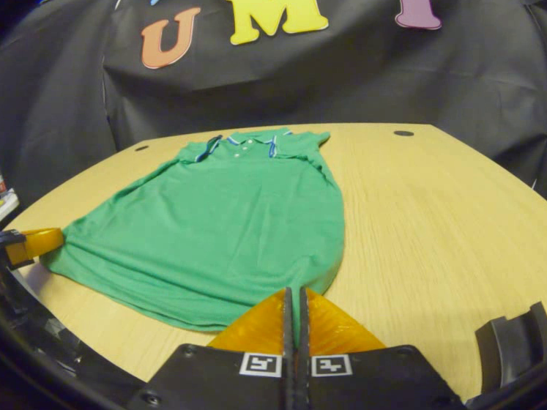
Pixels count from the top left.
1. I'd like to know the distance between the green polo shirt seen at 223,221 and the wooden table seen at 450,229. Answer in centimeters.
25.2 centimeters
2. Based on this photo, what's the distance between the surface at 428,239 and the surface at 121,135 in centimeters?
121.0 centimeters
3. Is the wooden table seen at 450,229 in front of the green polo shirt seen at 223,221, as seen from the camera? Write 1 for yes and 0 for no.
1
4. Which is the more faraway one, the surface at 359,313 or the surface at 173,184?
The surface at 173,184
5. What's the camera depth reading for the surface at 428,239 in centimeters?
19.4 centimeters
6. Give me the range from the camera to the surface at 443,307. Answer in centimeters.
12.7 centimeters
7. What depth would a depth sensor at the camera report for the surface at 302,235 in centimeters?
23.5 centimeters
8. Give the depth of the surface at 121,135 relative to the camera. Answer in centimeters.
92.8 centimeters
